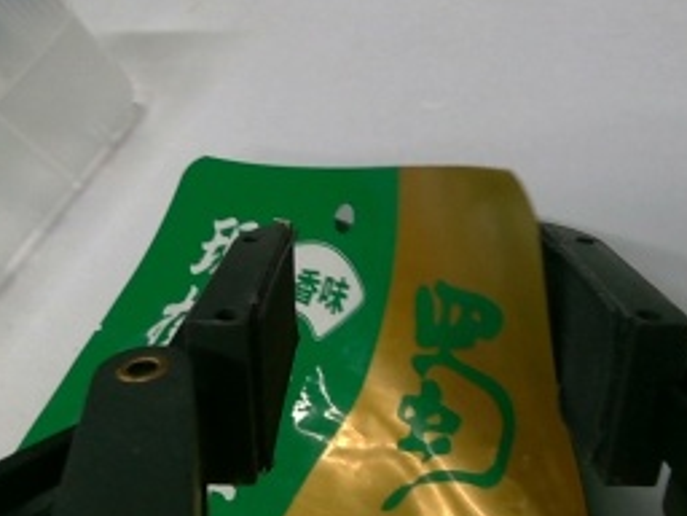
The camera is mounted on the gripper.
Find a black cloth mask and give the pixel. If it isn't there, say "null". null
